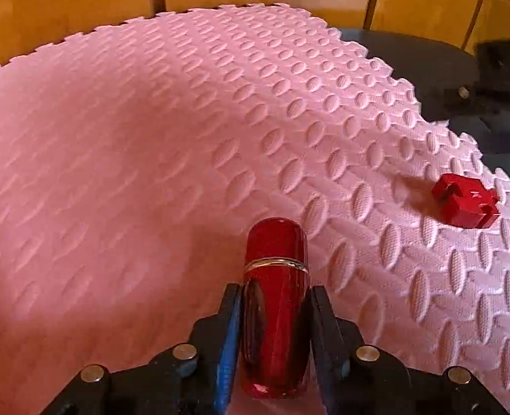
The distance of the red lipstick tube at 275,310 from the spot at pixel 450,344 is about 0.09 m.
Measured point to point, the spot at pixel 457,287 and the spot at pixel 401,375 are 0.10 m apart.
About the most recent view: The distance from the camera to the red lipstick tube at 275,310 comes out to 0.10 m.
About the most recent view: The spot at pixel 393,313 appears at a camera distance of 0.13 m.
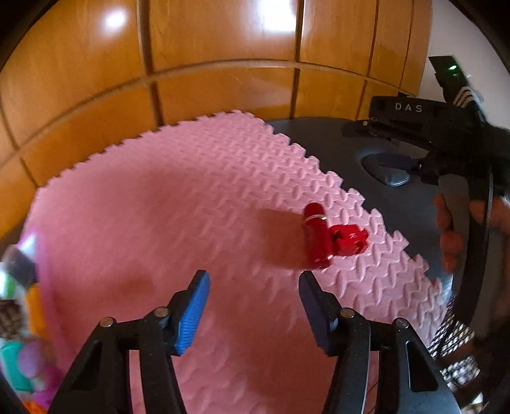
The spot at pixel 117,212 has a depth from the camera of 0.22 m.
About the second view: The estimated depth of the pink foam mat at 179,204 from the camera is 0.23 m.
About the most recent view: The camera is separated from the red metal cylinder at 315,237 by 0.18 m.
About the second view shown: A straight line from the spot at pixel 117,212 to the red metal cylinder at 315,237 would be 0.25 m long.
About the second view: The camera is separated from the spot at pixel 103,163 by 0.29 m.
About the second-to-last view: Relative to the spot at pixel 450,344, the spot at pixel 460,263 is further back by 0.03 m.
